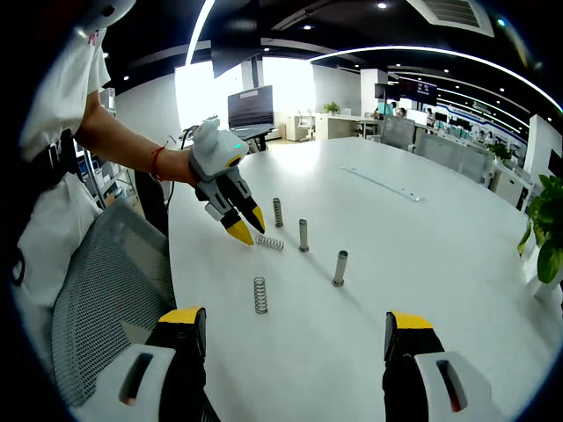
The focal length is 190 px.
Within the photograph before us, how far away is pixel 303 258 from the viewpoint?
0.949 feet

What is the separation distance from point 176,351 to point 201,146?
0.22 m

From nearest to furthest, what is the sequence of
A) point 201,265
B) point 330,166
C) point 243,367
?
point 243,367 < point 201,265 < point 330,166

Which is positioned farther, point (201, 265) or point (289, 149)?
point (289, 149)

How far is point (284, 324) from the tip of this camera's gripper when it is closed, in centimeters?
9.7

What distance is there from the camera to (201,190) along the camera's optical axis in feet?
0.81

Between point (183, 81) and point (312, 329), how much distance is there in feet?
15.36

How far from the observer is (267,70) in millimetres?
3424

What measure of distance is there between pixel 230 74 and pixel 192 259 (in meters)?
4.63

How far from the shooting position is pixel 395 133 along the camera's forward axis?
2.04 m

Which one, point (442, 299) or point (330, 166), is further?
point (330, 166)

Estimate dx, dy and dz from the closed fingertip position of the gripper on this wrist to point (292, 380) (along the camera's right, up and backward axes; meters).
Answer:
(-0.003, -0.101, -0.018)

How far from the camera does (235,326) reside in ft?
0.65

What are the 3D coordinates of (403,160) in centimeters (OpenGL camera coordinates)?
(52.2, 29.7, -72.0)

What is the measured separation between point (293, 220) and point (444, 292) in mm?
312

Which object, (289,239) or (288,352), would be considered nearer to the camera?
(288,352)

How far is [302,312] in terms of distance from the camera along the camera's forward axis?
8.41 inches

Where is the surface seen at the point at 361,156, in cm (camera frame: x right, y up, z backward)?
(30.6, 29.2, -73.1)

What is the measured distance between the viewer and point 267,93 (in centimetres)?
79.5

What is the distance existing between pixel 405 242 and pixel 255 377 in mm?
320

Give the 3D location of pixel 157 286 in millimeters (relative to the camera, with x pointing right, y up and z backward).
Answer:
(-232, -108, -250)

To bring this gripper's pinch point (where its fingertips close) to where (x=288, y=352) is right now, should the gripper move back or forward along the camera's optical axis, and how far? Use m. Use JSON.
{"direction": "forward", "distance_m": 0.046}

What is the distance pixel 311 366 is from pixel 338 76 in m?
6.33

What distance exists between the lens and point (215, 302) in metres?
0.23

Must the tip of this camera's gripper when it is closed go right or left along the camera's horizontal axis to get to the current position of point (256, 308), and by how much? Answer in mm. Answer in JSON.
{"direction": "left", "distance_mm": 49}

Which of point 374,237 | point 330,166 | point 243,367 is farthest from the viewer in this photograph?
point 330,166

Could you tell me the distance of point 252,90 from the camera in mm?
821
